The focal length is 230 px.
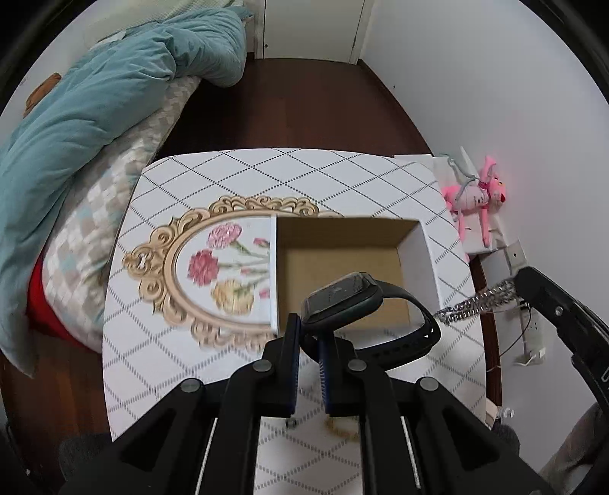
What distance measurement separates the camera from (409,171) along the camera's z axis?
0.393 metres

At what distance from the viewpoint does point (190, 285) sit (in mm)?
269

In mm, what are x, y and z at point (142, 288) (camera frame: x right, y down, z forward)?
(-221, 39, 256)

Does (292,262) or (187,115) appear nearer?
(292,262)

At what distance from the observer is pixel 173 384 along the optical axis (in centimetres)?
21.7

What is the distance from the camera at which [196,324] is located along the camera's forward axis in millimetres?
251

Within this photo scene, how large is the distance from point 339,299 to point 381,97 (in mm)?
1784

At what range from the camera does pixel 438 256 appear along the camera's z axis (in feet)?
1.072

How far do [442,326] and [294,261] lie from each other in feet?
0.749

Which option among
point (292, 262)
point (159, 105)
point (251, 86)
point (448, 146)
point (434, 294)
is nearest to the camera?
point (434, 294)

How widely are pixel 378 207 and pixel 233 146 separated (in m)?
0.882

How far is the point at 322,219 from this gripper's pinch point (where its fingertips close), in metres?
0.143

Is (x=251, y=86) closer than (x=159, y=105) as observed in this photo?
No

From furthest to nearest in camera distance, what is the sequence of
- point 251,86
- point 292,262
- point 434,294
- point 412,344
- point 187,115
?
point 251,86, point 187,115, point 292,262, point 434,294, point 412,344

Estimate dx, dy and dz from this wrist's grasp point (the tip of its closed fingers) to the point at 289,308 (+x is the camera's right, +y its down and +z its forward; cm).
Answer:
(-2.1, 2.3, 14.1)

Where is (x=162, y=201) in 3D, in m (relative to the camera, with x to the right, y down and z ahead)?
(-0.227, -0.090, 0.310)

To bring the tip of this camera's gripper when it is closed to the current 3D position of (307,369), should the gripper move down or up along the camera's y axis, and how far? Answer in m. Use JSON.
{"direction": "down", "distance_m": 0.092}

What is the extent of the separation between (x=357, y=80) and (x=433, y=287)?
1.893 meters

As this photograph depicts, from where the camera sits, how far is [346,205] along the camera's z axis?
34.1 cm

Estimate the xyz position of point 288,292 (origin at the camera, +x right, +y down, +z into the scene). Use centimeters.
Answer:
(-2.2, 3.9, 27.8)

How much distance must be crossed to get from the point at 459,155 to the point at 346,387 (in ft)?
3.250

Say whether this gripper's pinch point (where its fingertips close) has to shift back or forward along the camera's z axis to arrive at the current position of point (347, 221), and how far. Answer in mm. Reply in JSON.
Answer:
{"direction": "forward", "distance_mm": 125}

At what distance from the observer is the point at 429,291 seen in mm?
238

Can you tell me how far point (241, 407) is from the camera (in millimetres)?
60

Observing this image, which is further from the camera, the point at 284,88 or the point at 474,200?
the point at 284,88

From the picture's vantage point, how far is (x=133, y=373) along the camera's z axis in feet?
0.692

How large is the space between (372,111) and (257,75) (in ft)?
2.890
